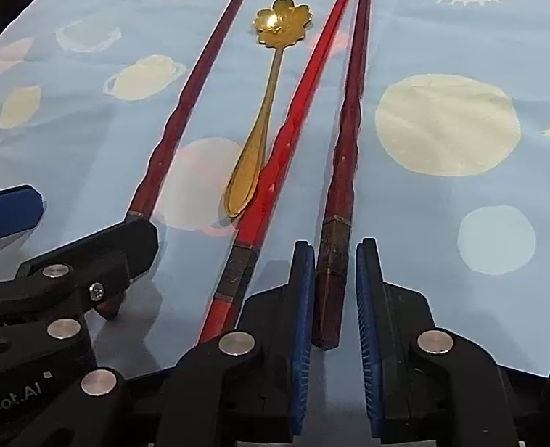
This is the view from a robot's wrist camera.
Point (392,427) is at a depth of 6.6 centimetres.
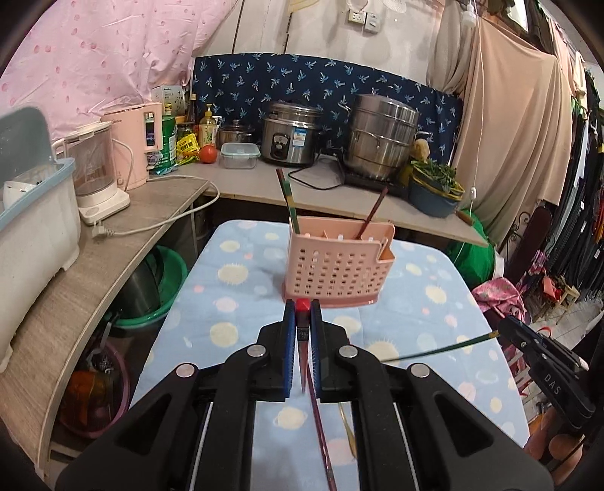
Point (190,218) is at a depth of 68.4 centimetres.
